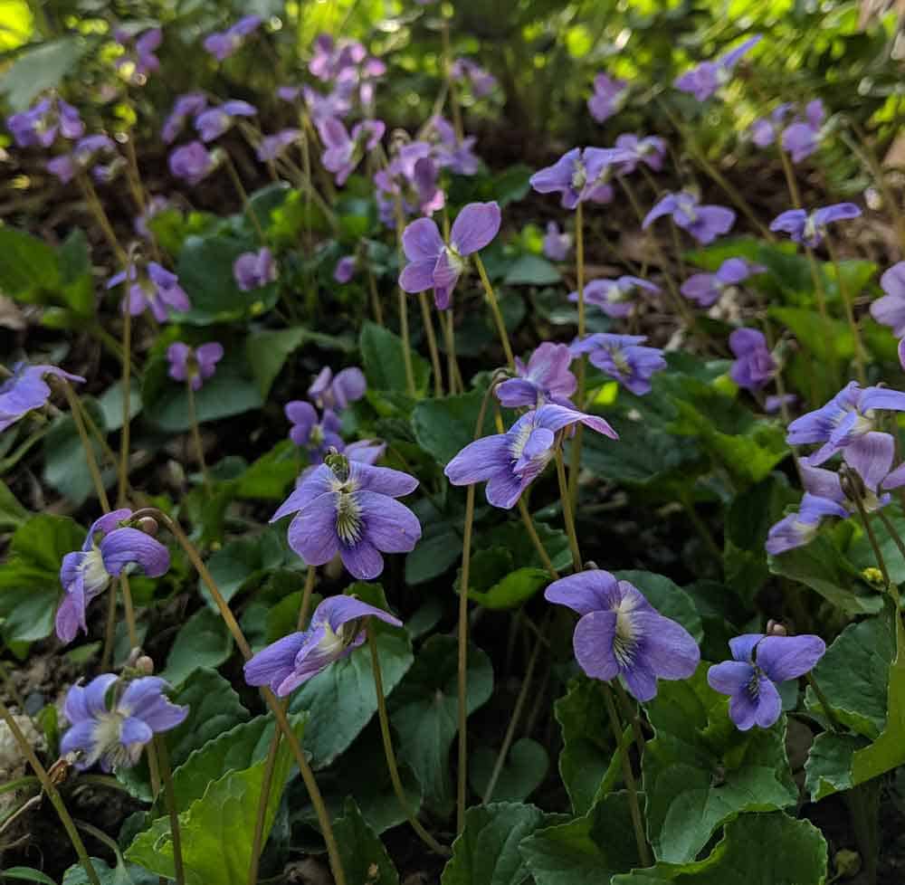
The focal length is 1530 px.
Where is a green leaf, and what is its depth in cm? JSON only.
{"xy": [747, 857], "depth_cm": 21.7}
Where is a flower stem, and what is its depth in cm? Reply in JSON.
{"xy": [390, 749], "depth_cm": 23.2}
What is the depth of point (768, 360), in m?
0.303
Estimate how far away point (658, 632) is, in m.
0.209
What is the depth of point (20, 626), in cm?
28.8
